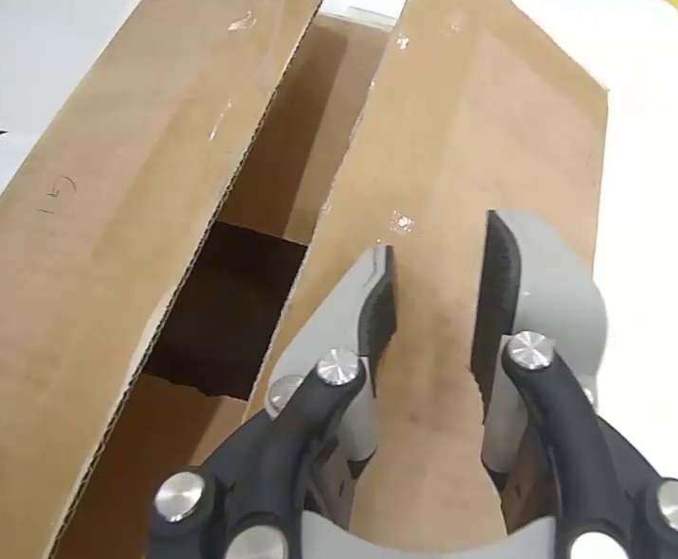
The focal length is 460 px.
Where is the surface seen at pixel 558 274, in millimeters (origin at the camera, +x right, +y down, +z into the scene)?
(47, 1, 94)

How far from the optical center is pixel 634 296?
0.340 metres

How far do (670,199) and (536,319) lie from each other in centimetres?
38.9

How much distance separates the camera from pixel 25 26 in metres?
1.266

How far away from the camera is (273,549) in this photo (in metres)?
0.068

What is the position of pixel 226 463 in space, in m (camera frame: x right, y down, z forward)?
(-0.018, 0.031, 0.085)

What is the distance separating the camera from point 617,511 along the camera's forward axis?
0.061m

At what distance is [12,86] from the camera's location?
1.221m

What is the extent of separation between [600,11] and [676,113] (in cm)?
15.0

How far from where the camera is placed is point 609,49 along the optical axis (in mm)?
423

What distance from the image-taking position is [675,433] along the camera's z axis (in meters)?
0.303

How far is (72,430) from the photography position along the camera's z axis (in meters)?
0.160

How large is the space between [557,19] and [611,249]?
0.271 metres

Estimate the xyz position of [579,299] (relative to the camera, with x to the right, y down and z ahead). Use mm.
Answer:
(51, 6, 91)

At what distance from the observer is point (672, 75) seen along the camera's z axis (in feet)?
1.354
